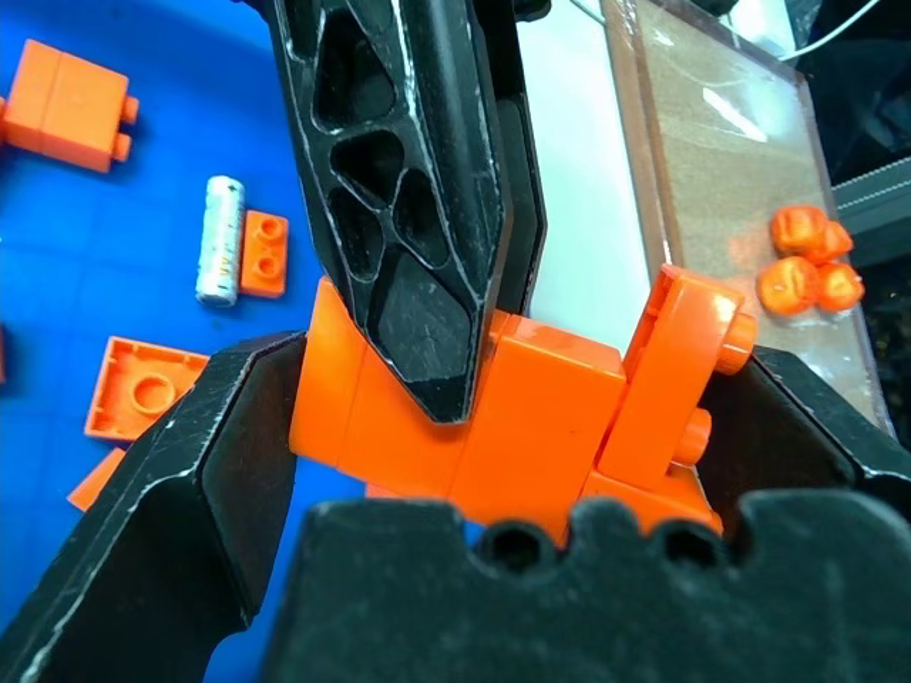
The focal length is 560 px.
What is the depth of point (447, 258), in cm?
7.1
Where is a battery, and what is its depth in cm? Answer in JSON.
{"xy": [222, 221], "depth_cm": 20.1}
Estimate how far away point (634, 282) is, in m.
0.340
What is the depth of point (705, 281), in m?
0.076
